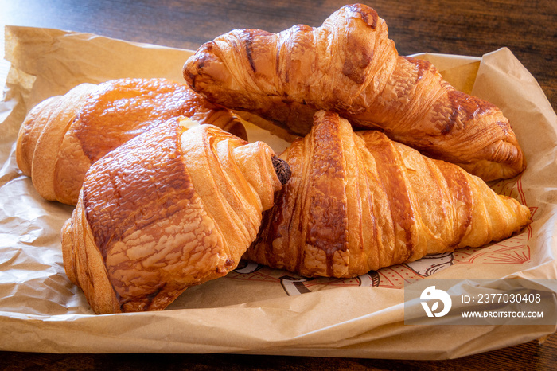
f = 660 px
From the lens, the baked croissant at (373, 205) is about 29.9 cm away.
